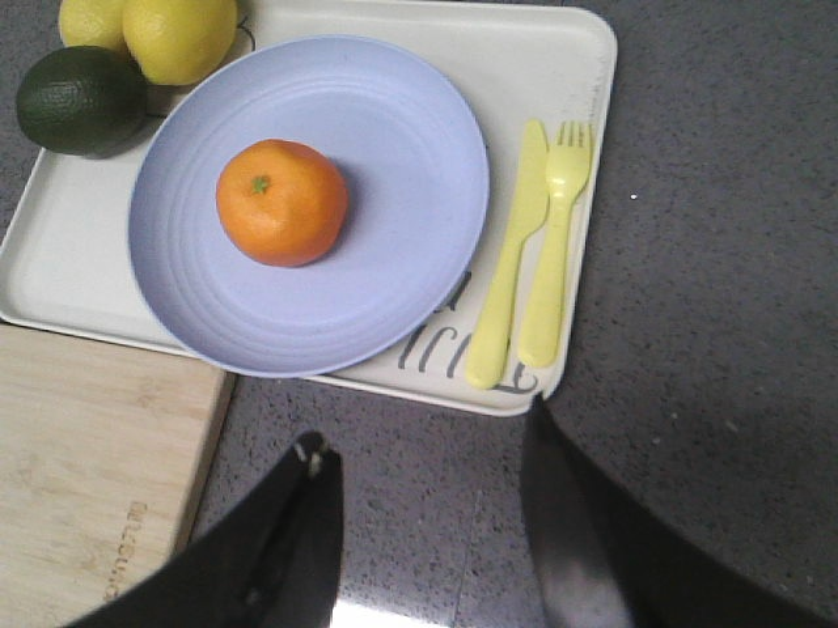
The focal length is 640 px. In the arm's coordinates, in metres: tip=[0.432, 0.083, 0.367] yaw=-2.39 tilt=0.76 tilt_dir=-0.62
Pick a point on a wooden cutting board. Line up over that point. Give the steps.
Wooden cutting board: at (109, 425)
Where the gripper would land: (516, 531)
Error right in the image ~ -0.233 m
Error up in the image ~ 0.063 m
Image right, in the arm's axes = (cos(yaw), sin(yaw)) = (cos(-2.39), sin(-2.39)) = (-0.731, -0.683)
Image up, in the arm's axes = (-sin(yaw), cos(yaw)) = (0.683, -0.731)
Move = error right * image right + error up * image up = -0.233 * (-0.731, -0.683) + 0.063 * (0.683, -0.731) = (0.213, 0.113) m
Goal = tip + move = (0.432, 0.083) + (0.213, 0.113) = (0.645, 0.196) m
Distance to move = sqrt(0.213**2 + 0.113**2) = 0.241 m
Lined up before moving (within 0.02 m)? 0.241 >= 0.02, so no
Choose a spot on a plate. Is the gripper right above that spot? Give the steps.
Plate: at (359, 98)
Where the gripper would land: (516, 531)
Error right in the image ~ -0.084 m
Error up in the image ~ 0.273 m
Image right, in the arm's axes = (cos(yaw), sin(yaw)) = (cos(-2.39), sin(-2.39)) = (-0.731, -0.683)
Image up, in the arm's axes = (-sin(yaw), cos(yaw)) = (0.683, -0.731)
Move = error right * image right + error up * image up = -0.084 * (-0.731, -0.683) + 0.273 * (0.683, -0.731) = (0.248, -0.142) m
Goal = tip + move = (0.432, 0.083) + (0.248, -0.142) = (0.680, -0.059) m
Distance to move = sqrt(0.248**2 + (-0.142)**2) = 0.286 m
Lined up (within 0.02 m)? 0.286 >= 0.02, so no
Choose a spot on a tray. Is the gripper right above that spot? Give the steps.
Tray: at (521, 62)
Where the gripper would land: (516, 531)
Error right in the image ~ 0.024 m
Error up in the image ~ 0.285 m
Image right, in the arm's axes = (cos(yaw), sin(yaw)) = (cos(-2.39), sin(-2.39)) = (-0.731, -0.683)
Image up, in the arm's axes = (-sin(yaw), cos(yaw)) = (0.683, -0.731)
Move = error right * image right + error up * image up = 0.024 * (-0.731, -0.683) + 0.285 * (0.683, -0.731) = (0.177, -0.225) m
Goal = tip + move = (0.432, 0.083) + (0.177, -0.225) = (0.609, -0.142) m
Distance to move = sqrt(0.177**2 + (-0.225)**2) = 0.286 m
Lined up (within 0.02 m)? 0.286 >= 0.02, so no
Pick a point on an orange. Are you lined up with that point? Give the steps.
Orange: at (280, 192)
Where the gripper would land: (516, 531)
Error right in the image ~ -0.111 m
Error up in the image ~ 0.172 m
Image right, in the arm's axes = (cos(yaw), sin(yaw)) = (cos(-2.39), sin(-2.39)) = (-0.731, -0.683)
Image up, in the arm's axes = (-sin(yaw), cos(yaw)) = (0.683, -0.731)
Move = error right * image right + error up * image up = -0.111 * (-0.731, -0.683) + 0.172 * (0.683, -0.731) = (0.199, -0.050) m
Goal = tip + move = (0.432, 0.083) + (0.199, -0.050) = (0.631, 0.033) m
Distance to move = sqrt(0.199**2 + (-0.050)**2) = 0.205 m
Lined up (within 0.02 m)? 0.205 >= 0.02, so no
